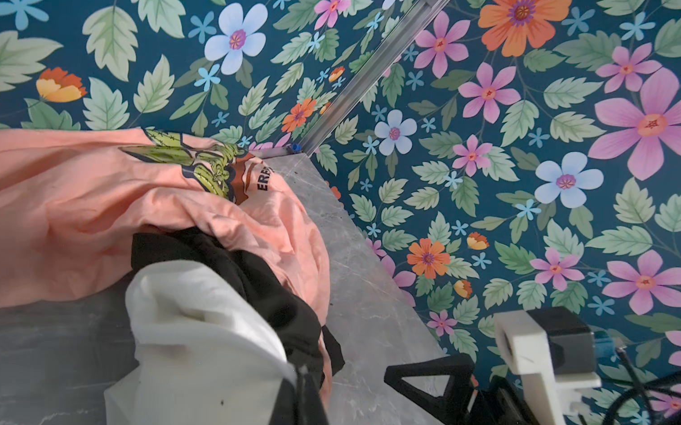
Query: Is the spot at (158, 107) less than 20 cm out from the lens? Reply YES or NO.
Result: NO.
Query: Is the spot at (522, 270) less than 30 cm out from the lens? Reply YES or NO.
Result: NO.
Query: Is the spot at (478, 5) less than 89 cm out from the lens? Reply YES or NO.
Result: YES.
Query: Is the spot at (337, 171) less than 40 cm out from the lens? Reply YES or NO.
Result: NO.
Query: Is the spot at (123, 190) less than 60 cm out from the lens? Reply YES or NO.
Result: YES.
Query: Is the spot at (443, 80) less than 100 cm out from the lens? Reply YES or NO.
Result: YES.
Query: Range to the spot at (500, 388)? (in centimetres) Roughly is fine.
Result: It's 27 cm away.
